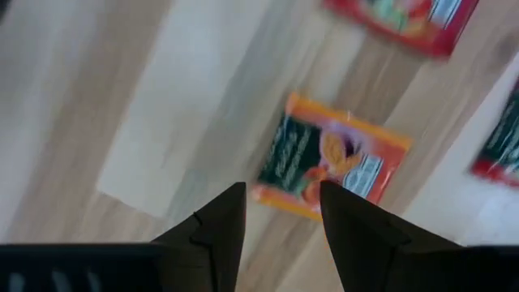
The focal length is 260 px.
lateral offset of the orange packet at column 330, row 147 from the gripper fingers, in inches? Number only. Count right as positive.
+1.2
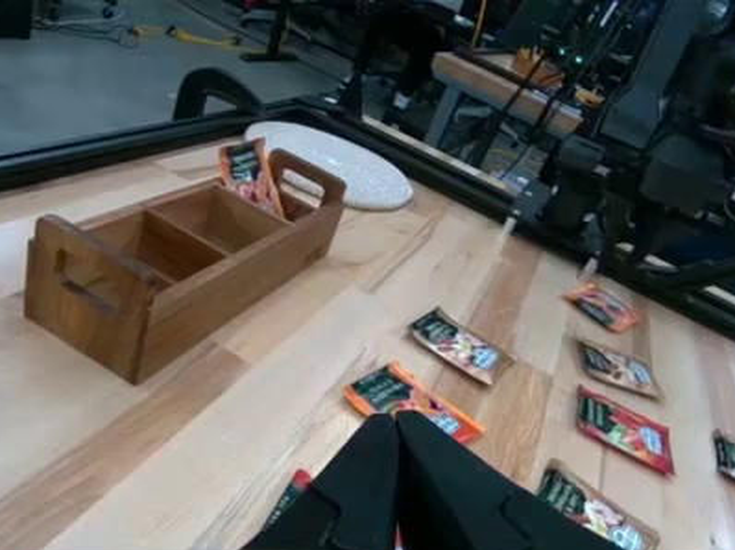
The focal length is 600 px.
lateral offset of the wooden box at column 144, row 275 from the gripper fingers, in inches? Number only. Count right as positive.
-4.1
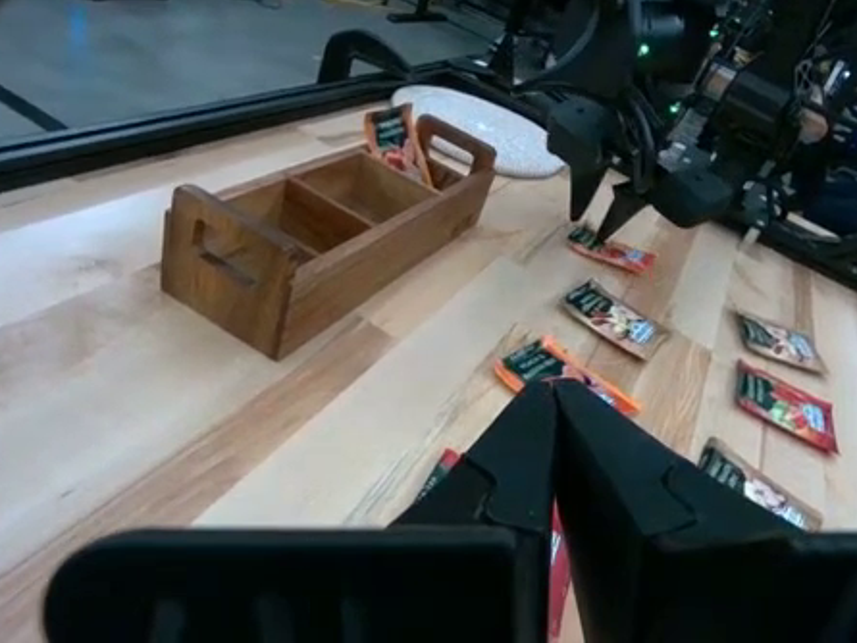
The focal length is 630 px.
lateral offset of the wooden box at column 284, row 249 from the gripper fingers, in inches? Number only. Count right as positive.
-4.2
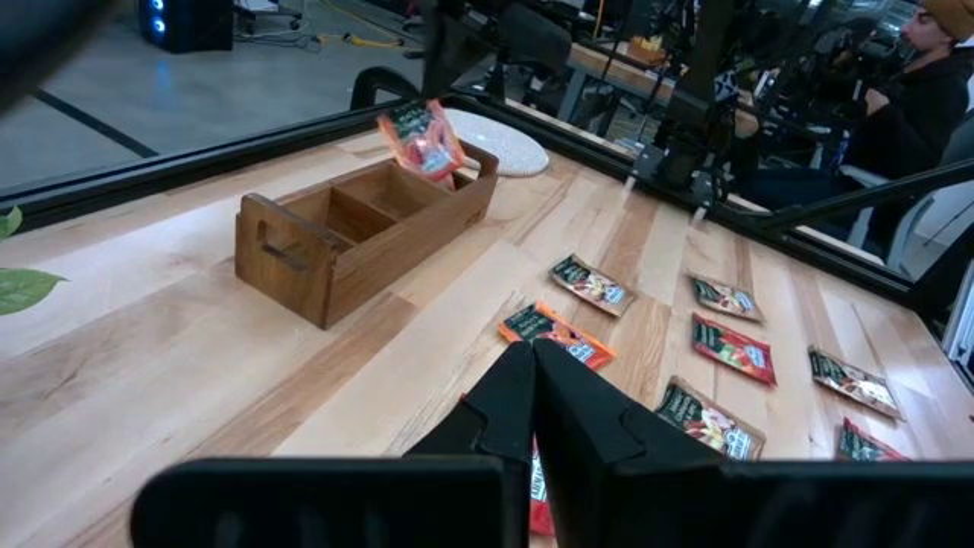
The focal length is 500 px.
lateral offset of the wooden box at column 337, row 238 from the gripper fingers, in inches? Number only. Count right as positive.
-4.0
